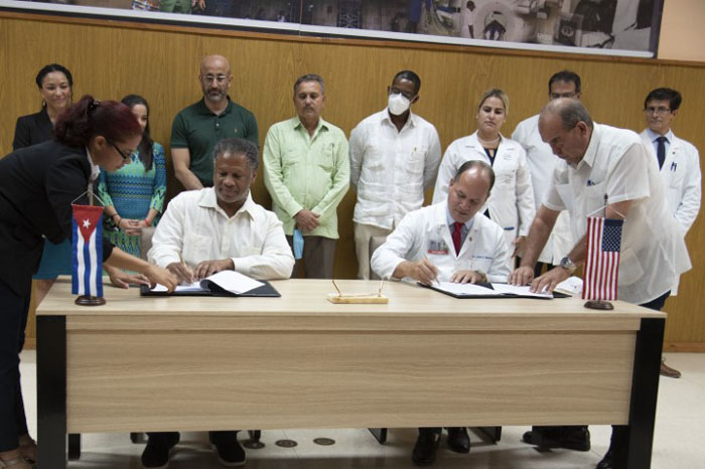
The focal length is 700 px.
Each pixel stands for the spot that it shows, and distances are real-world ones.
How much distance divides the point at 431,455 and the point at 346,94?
2.77 meters

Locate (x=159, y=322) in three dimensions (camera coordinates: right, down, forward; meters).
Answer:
(-0.59, 0.27, 2.16)

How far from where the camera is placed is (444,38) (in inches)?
201

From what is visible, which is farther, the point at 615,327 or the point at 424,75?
the point at 424,75

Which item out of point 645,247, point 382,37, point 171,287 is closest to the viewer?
point 171,287

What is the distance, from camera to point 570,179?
10.3 feet

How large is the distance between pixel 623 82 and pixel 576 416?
3533 mm

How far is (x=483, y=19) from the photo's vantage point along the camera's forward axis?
516 centimetres

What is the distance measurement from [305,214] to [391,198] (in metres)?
0.59

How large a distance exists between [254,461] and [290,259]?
33.9 inches

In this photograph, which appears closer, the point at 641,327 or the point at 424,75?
the point at 641,327

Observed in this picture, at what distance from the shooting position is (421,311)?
2.38m

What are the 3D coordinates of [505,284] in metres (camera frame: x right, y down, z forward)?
(0.67, 0.22, 3.08)

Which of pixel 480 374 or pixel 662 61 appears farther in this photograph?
pixel 662 61

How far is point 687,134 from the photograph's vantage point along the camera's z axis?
5414 millimetres

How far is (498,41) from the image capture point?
5199 mm

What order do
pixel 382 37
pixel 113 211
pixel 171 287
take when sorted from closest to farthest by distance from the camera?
pixel 171 287, pixel 113 211, pixel 382 37

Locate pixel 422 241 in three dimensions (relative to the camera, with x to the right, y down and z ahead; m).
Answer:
(0.32, 0.03, 3.25)

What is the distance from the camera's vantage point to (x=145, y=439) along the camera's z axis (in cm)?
313

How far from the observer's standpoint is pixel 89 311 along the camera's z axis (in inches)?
83.2

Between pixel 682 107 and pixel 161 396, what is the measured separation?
470 centimetres

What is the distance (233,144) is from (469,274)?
45.1 inches

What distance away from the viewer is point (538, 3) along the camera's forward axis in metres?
5.21
